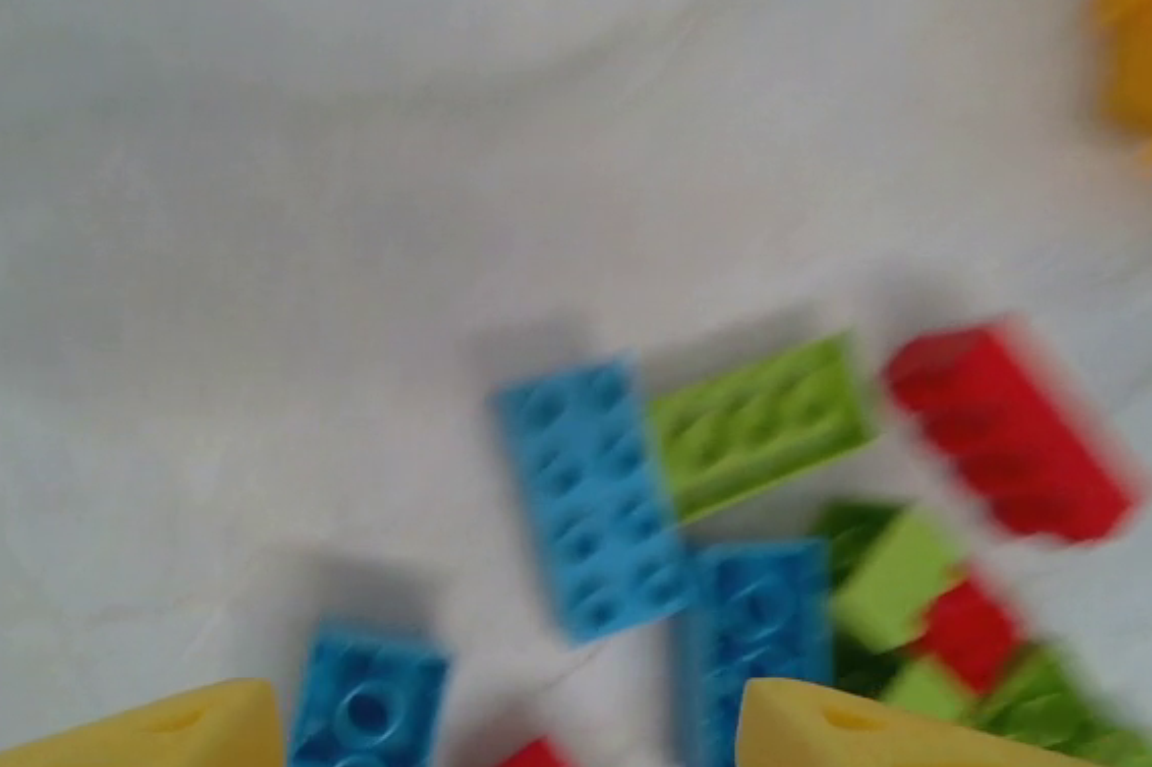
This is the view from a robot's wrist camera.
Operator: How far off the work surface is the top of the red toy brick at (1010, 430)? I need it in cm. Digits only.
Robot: 3
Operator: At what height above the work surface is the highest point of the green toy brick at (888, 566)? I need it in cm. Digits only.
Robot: 3
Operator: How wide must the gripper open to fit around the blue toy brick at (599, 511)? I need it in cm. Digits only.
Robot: 3
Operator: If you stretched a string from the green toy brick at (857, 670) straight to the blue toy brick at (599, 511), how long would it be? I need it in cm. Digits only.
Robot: 8
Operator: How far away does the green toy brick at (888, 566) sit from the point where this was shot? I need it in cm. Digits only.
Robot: 19
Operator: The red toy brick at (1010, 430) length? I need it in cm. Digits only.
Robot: 7
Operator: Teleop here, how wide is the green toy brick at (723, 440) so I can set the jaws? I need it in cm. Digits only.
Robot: 3
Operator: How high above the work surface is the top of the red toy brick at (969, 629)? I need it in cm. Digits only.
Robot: 2
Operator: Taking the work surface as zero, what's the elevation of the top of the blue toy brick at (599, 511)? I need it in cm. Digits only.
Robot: 2
